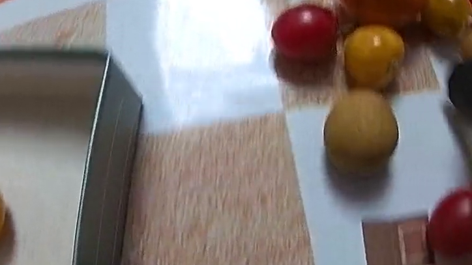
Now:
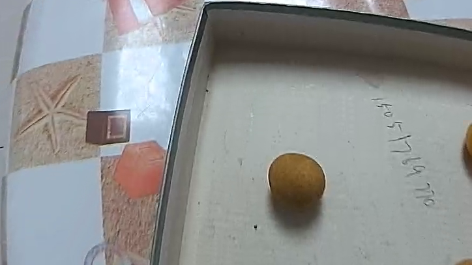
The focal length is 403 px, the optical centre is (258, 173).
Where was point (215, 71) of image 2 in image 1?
out of view
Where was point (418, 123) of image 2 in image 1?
out of view
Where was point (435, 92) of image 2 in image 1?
out of view
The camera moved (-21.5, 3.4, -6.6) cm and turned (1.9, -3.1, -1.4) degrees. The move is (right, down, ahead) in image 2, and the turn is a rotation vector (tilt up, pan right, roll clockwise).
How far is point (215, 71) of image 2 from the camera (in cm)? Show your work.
In image 1: out of view, so can't triangulate
Estimated depth ≈ 21.6 cm
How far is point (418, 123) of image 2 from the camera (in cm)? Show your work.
In image 1: out of view, so can't triangulate
Estimated depth ≈ 20.3 cm
